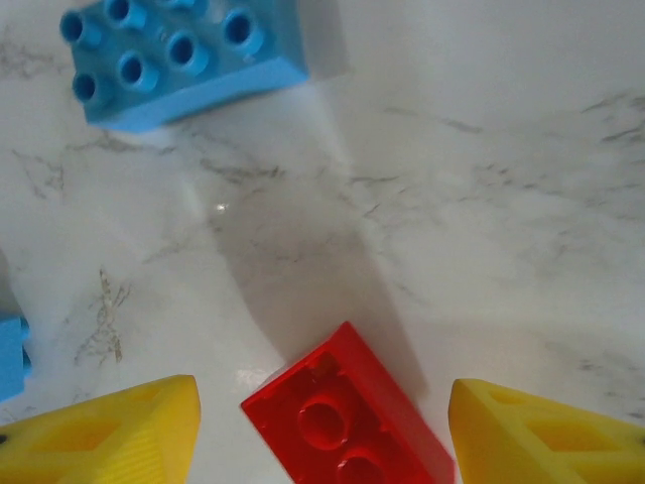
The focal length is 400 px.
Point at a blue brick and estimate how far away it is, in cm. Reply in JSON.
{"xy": [157, 61], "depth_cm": 10.2}
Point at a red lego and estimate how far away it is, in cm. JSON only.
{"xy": [335, 417], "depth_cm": 9.9}
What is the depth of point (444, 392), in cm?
10.9
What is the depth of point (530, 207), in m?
0.098
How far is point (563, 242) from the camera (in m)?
0.096
